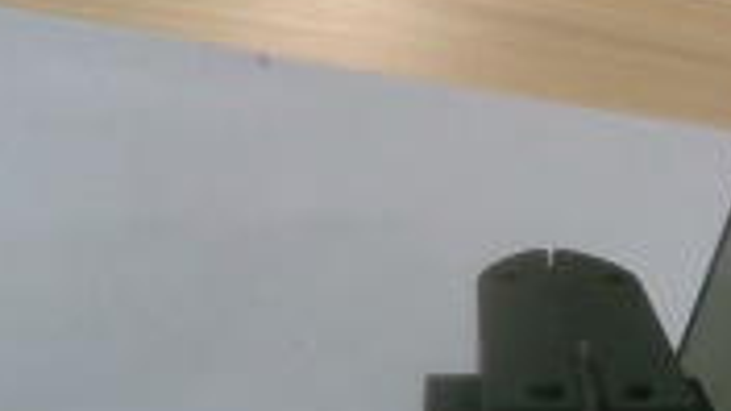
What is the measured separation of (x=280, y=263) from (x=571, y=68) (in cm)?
14.5

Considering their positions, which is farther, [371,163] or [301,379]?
[371,163]

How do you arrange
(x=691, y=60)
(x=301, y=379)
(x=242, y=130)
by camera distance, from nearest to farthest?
(x=301, y=379), (x=242, y=130), (x=691, y=60)

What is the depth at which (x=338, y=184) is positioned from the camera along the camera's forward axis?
0.193 m

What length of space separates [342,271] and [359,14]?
0.108 metres

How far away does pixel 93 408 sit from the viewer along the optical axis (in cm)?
14.9

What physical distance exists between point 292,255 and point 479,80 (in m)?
0.109

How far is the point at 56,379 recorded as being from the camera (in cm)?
15.0

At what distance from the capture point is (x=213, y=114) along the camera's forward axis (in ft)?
0.634

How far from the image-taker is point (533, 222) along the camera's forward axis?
207 mm

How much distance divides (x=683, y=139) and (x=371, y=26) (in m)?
0.093

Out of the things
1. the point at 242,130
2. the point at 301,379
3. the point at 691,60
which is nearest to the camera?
the point at 301,379

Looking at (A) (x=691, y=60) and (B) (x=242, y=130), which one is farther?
(A) (x=691, y=60)

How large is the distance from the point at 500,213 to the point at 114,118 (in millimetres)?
84

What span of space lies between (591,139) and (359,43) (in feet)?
0.235

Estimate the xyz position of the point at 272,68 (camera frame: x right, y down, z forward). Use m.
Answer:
(-0.020, -0.030, 0.207)

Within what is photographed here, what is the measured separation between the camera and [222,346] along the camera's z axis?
0.534ft

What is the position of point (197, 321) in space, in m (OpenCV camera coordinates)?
(-0.029, 0.021, 0.164)

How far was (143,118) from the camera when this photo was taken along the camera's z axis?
0.187 metres

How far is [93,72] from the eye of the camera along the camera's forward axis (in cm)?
18.9

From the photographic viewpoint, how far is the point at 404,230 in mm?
192

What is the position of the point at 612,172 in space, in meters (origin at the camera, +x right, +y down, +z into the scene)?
(0.063, -0.008, 0.226)
